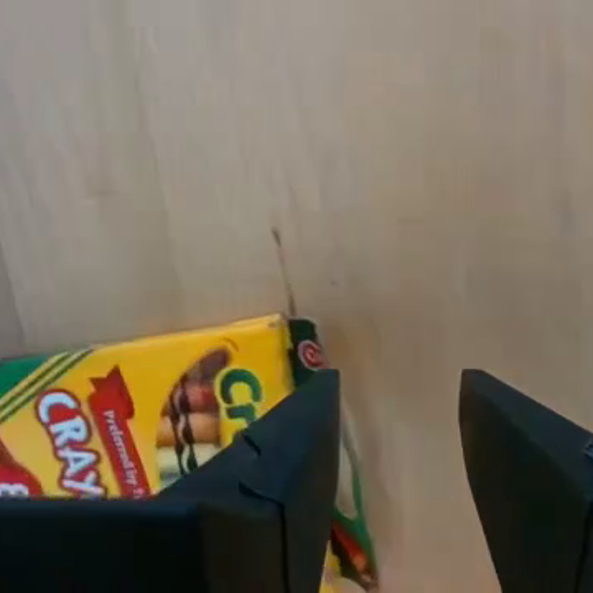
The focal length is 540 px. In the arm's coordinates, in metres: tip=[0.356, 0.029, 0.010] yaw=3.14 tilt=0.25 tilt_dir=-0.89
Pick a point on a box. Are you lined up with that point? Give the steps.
Box: at (114, 419)
Spot straight below the gripper: (403, 372)
Error right in the picture ~ -0.069 m
Error up in the picture ~ -0.011 m
Picture right, in the arm's axes = (cos(yaw), sin(yaw)) = (cos(3.14), sin(3.14)) = (-1.000, 0.002)
Picture up, in the arm's axes = (-sin(yaw), cos(yaw)) = (-0.002, -1.000)
Move = error right * picture right + error up * picture up = -0.069 * (-1.000, 0.002) + (-0.011) * (-0.002, -1.000) = (0.069, 0.011) m
Goal = tip + move = (0.356, 0.029) + (0.069, 0.011) = (0.425, 0.040) m
Distance to move = sqrt(0.069**2 + 0.011**2) = 0.070 m
Lined up (within 0.02 m)? 0.070 >= 0.02, so no
